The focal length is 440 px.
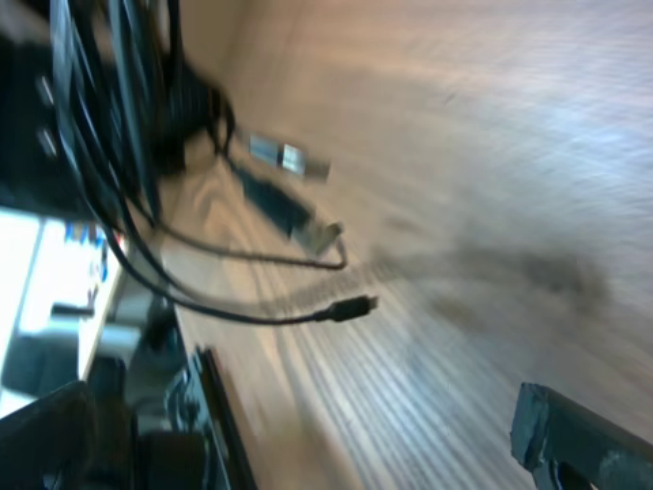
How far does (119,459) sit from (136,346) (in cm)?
232.4

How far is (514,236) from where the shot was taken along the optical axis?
228 mm

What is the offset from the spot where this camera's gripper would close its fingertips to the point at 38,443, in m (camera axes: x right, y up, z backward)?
(-0.045, 0.001, 0.022)

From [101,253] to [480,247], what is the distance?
2.156m

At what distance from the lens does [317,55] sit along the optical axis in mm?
468

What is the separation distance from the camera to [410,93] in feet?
1.066

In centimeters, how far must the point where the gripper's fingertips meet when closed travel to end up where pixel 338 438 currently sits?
23.1

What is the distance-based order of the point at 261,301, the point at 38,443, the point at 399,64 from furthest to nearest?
the point at 261,301, the point at 399,64, the point at 38,443

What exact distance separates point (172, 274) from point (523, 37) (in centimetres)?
65.4

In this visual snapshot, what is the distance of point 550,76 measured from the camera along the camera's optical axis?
232 mm

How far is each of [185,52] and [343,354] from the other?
623 millimetres

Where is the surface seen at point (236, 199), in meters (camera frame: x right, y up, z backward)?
(-0.119, 0.060, -0.574)

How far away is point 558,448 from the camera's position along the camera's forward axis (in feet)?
0.271

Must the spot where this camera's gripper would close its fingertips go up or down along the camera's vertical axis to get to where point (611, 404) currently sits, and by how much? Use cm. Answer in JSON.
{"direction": "down", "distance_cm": 2.8}

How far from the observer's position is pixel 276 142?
0.504 meters

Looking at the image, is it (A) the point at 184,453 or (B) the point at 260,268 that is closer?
(A) the point at 184,453

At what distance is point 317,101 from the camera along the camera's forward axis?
44.3 cm

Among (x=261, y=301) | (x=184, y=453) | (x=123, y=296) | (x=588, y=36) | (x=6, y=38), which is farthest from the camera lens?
(x=123, y=296)

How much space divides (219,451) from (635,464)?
0.388 metres

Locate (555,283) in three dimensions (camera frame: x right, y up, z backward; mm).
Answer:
(105, -18, -206)

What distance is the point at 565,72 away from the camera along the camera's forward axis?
22.5 cm

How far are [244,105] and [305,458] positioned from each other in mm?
484

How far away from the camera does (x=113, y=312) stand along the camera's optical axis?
2.225 m

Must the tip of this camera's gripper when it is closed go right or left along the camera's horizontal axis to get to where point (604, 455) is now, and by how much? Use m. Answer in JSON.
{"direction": "right", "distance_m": 0.047}

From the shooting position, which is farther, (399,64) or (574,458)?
(399,64)

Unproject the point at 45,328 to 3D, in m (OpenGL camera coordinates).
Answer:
(-1.489, -0.443, -2.268)
